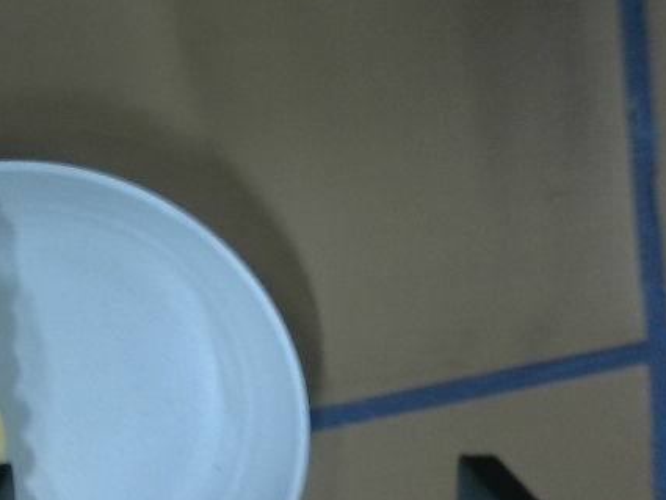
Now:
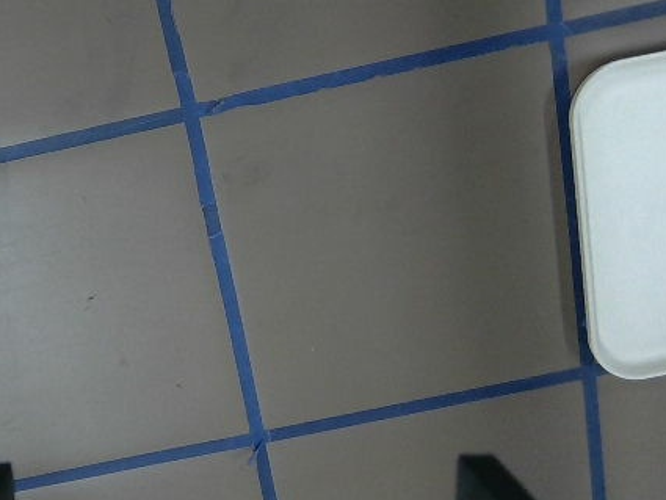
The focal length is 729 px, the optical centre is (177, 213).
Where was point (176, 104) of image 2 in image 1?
[637, 336]
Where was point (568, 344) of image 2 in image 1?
out of view
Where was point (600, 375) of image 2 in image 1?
out of view
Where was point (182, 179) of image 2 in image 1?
[630, 452]
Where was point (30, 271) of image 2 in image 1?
out of view
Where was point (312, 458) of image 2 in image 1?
out of view
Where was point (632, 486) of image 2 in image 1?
out of view
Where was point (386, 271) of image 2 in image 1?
out of view
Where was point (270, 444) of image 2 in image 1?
out of view
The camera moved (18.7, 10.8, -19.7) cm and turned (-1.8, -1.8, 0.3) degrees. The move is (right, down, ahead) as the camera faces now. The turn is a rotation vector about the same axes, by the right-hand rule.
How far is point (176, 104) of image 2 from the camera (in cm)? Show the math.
In image 1: (637, 336)
Lens distortion: small
Without the rotation = (637, 336) rotated by (1.8, 1.8, -0.3) degrees = (668, 312)
Parallax in x = 668 − 176 = 492 px
Pixels from centre = 668 − 177 = 491 px
Depth = (focal length × move right − pixels from centre × move ahead) / parallax = (729 × 18.7 − 491 × (-19.7)) / 492 = (13632.3 − (-9672.7)) / 492 = 23305 / 492 = 47.4 cm
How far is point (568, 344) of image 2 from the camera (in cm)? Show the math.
In image 1: out of view, so can't triangulate
Depth by eye ≈ 51.1 cm
